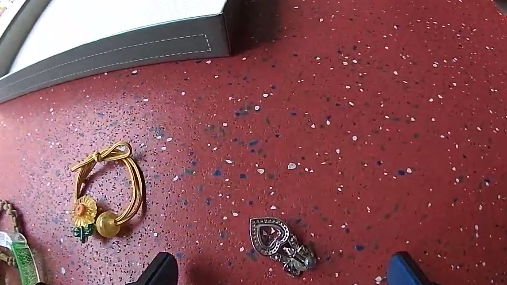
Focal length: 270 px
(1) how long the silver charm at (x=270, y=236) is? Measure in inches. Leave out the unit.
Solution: 1.3
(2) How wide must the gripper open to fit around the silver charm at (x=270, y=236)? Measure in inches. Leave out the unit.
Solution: 0.6
